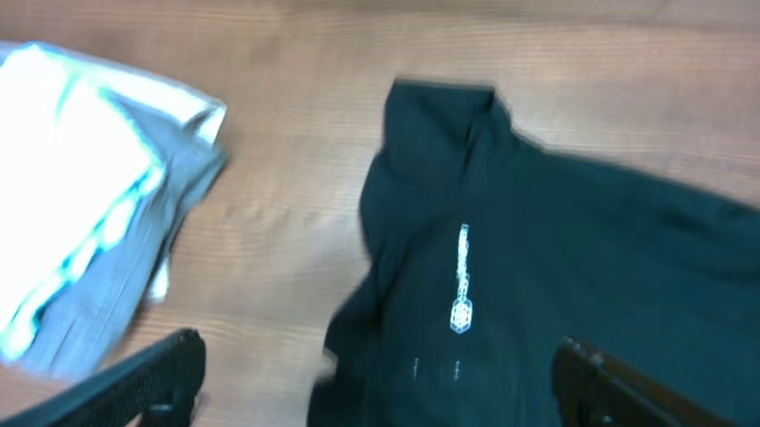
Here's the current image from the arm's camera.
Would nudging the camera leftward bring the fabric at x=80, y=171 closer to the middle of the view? yes
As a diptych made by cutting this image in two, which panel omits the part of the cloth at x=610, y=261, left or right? left
